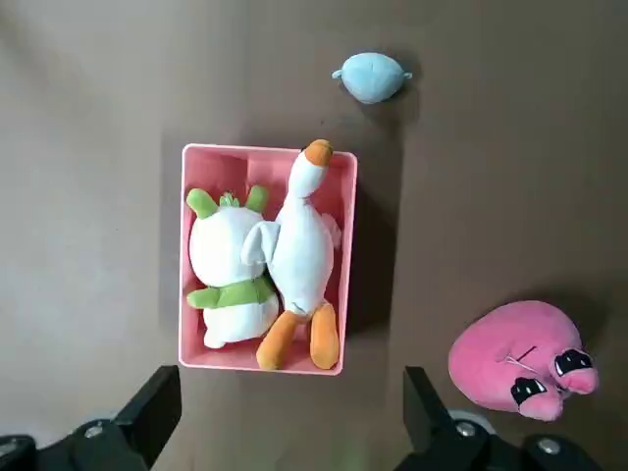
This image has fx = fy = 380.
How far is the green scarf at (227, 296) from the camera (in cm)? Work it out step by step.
Real size ≈ 12.0 cm
Opposite edges: (189, 305), (272, 287)
Size in the image = √((272 − 189)² + (305 − 287)²) = 85 px
Distance = focal length × real size ÷ size in the image = 380 × 12.0 ÷ 85 = 53.6 cm
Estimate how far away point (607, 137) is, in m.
0.605
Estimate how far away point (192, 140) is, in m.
0.615
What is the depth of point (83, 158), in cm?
62.1
